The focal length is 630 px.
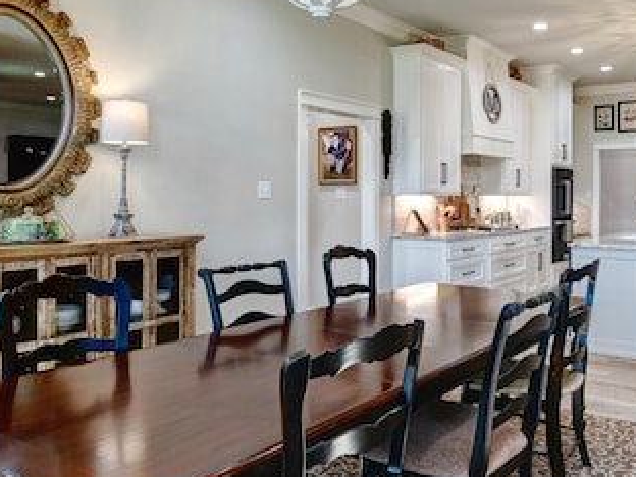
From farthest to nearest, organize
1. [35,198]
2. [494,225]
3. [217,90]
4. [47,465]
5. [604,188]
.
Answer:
[604,188] > [494,225] > [217,90] > [35,198] > [47,465]

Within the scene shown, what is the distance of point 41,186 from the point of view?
3.44 m

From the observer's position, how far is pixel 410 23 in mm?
5684

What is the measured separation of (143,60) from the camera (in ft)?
12.5

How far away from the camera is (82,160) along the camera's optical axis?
358 centimetres

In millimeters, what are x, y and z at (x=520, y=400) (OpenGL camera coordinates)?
(706, -559, -2146)

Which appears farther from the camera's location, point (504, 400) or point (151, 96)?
point (151, 96)

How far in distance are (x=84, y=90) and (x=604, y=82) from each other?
7.02 meters

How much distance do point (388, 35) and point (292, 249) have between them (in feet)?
7.44

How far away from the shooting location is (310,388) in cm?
178

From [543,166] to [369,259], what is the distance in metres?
4.79

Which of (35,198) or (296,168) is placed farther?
(296,168)

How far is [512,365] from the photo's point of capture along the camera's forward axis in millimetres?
2007

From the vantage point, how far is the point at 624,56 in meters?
6.46

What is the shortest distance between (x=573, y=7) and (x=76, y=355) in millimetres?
4508

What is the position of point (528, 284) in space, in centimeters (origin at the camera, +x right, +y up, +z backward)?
(242, -53, -697)

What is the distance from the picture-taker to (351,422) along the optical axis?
1619mm

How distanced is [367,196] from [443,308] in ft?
9.28

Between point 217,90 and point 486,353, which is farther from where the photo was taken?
point 217,90

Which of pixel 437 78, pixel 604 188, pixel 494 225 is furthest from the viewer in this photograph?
pixel 604 188

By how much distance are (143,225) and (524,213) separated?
5124 millimetres

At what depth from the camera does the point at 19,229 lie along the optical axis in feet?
10.7

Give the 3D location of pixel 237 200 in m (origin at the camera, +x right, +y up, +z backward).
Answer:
(-0.50, 0.26, -4.35)
